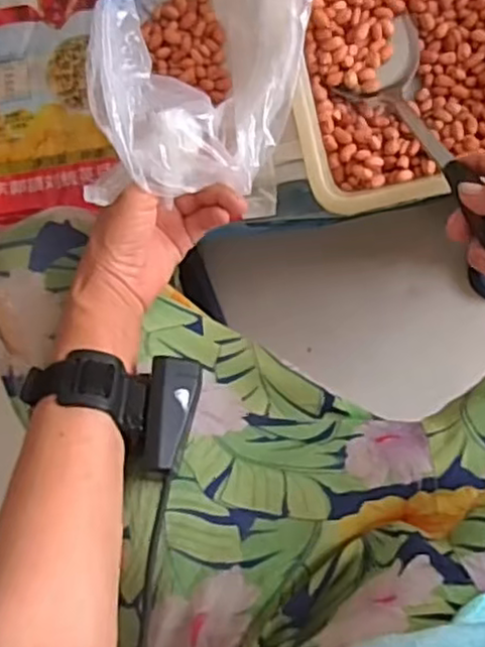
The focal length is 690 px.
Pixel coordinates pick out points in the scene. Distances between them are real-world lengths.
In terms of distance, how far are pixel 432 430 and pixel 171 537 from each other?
17.8cm

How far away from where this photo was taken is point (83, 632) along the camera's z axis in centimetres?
34.5

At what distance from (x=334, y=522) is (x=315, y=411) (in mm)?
88

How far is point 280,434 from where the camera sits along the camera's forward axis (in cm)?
48.5

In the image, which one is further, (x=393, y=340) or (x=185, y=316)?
(x=393, y=340)

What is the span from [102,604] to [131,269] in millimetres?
191

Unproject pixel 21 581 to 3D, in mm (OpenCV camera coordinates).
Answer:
(-102, 117, 347)

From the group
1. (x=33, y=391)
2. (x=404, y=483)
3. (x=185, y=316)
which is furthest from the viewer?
(x=185, y=316)

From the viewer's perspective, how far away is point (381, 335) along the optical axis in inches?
37.87

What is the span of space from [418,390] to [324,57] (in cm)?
47.1

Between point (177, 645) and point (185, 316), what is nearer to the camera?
point (177, 645)

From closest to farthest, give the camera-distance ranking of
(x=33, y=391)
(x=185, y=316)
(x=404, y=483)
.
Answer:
(x=33, y=391), (x=404, y=483), (x=185, y=316)

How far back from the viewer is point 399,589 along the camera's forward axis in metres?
0.377

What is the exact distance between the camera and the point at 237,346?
0.509m

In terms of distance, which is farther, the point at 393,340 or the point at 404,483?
the point at 393,340

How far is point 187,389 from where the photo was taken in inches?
17.20

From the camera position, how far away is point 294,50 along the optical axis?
1.554ft

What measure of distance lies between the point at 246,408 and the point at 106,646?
18.7 centimetres

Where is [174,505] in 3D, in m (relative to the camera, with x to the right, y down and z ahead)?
(-0.041, 0.108, 0.446)

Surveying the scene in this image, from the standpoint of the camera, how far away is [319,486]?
1.514 feet

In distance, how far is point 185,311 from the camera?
0.509 metres

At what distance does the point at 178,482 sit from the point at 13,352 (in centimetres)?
14.7

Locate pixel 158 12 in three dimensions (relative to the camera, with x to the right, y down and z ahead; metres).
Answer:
(-0.074, -0.274, 0.571)
